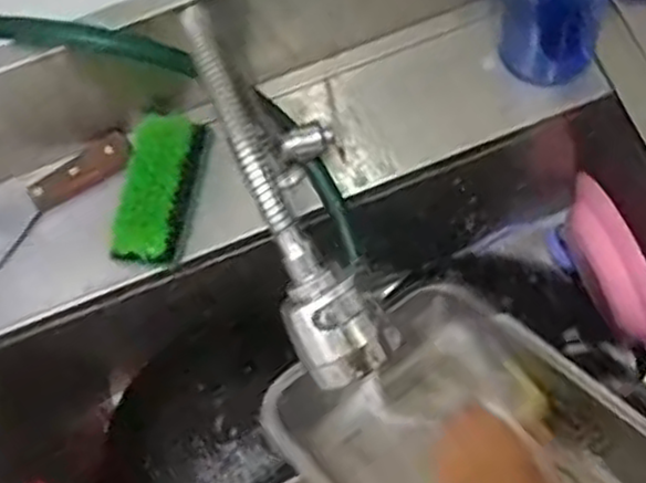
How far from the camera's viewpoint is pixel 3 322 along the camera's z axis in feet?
2.389

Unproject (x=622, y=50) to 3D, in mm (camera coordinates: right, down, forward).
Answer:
(269, -173, 693)

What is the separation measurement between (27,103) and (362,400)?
40.2cm

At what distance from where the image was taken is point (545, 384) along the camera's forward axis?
64.6 cm

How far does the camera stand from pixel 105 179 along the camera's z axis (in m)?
0.756

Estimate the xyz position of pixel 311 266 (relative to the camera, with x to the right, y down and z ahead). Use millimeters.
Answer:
(-5, 12, 399)

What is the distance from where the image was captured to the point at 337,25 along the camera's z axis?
71.7 centimetres

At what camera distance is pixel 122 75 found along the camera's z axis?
77.1 cm

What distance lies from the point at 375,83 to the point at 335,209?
0.434 feet

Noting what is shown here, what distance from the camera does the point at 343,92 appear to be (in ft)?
2.420

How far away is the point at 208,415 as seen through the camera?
71.2 centimetres

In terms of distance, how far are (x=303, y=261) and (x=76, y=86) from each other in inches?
17.83

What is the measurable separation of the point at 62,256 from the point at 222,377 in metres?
0.177

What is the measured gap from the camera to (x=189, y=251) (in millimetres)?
706

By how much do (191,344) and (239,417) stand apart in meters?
0.075

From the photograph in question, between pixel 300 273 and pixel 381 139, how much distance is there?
1.229 feet

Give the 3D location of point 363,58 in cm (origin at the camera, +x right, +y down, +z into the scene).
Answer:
(3.7, -16.8, 73.0)

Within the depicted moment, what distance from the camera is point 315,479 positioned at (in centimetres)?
59.5
